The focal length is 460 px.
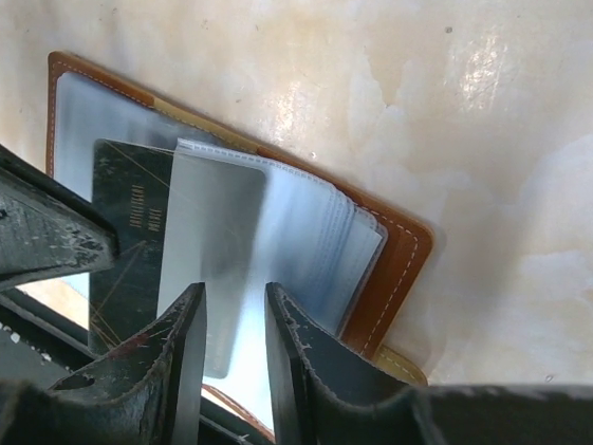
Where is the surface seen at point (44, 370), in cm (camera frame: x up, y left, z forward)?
(-9.1, 15.4, 26.3)

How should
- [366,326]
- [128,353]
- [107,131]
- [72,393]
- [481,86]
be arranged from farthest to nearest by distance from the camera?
[107,131] → [366,326] → [481,86] → [128,353] → [72,393]

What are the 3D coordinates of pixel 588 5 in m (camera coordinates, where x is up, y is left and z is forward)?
(0.043, -0.057, 0.096)

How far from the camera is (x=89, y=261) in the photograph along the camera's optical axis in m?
0.141

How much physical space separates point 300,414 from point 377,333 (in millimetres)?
67

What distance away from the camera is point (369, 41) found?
11.8 cm

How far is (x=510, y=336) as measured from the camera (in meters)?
0.123

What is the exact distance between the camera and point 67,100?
0.553ft

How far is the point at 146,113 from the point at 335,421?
12.9 cm

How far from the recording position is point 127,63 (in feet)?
0.525

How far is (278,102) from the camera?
5.33 inches

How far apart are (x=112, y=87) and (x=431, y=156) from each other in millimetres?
115

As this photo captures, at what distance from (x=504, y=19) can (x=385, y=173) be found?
4.4cm

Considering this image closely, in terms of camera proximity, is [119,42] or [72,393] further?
[119,42]

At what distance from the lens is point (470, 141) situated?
0.373 ft

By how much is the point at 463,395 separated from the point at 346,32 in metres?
0.106

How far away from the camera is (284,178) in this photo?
0.134 meters

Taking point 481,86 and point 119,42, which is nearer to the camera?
point 481,86

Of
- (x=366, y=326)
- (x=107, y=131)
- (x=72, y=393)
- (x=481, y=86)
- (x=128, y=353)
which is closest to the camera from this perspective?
(x=72, y=393)

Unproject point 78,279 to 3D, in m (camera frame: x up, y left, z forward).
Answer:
(-0.028, 0.107, 0.213)

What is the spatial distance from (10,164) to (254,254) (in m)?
0.081

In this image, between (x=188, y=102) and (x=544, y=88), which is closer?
(x=544, y=88)

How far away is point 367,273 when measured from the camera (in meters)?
0.132
